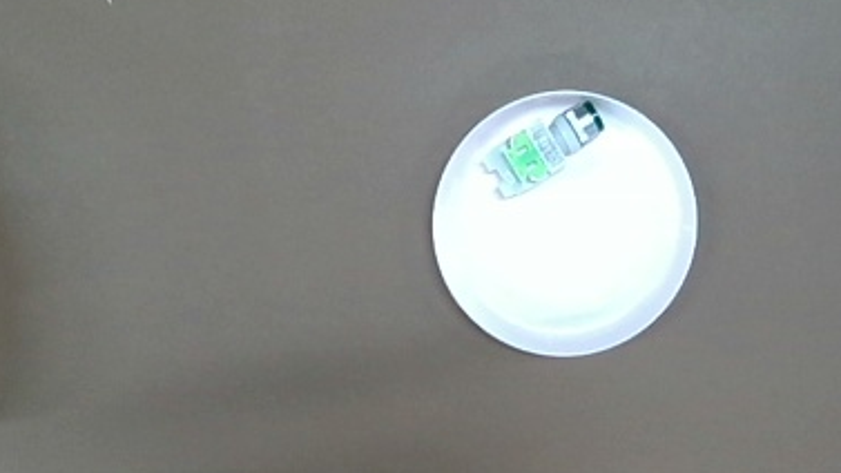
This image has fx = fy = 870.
the plate at (x=563, y=268) width estimate: 18cm.
the plate at (x=563, y=268) distance from viewpoint: 62cm.
